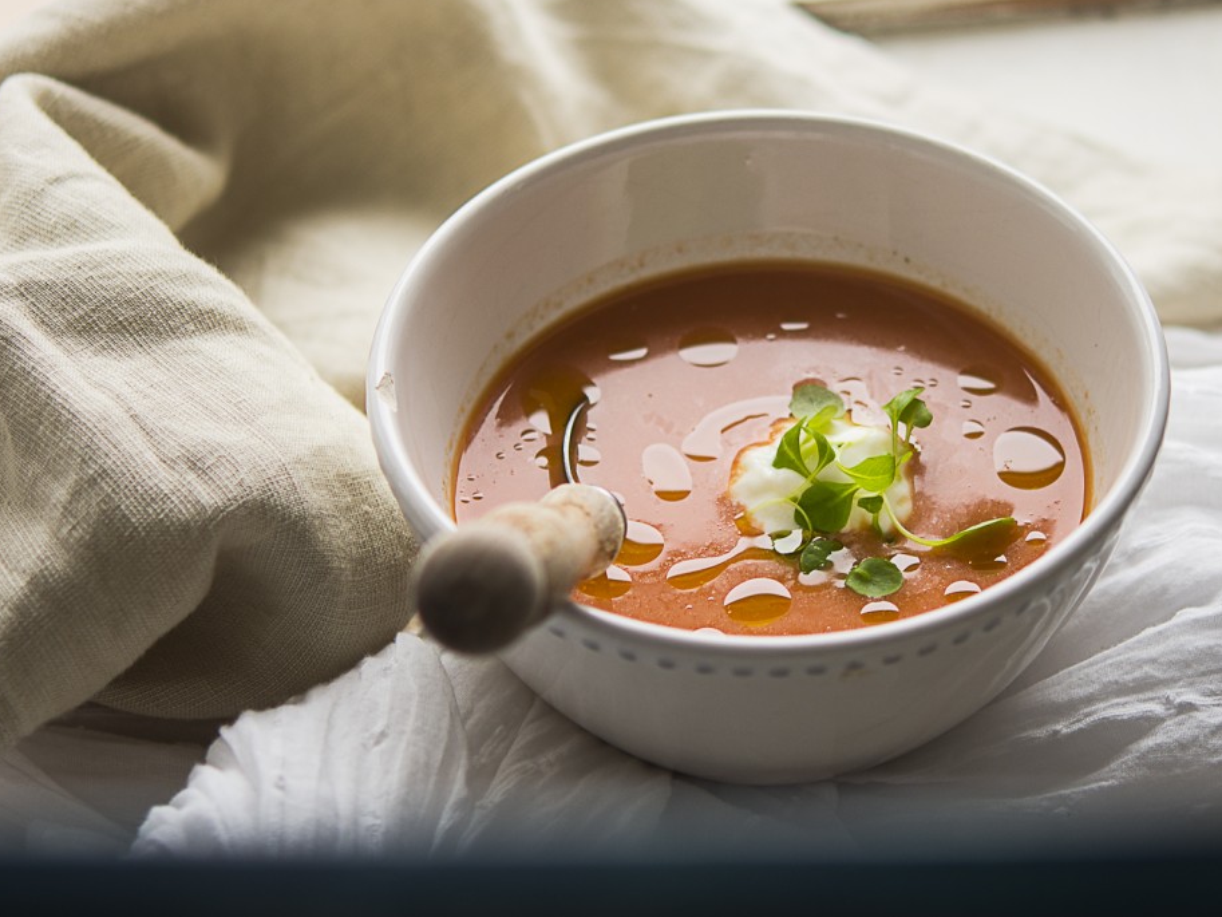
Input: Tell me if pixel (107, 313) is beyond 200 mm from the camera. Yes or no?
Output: Yes.
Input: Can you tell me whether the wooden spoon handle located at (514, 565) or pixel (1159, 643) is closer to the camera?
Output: the wooden spoon handle located at (514, 565)
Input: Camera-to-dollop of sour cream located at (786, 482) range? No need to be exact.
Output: The dollop of sour cream located at (786, 482) sits about 466 mm away.
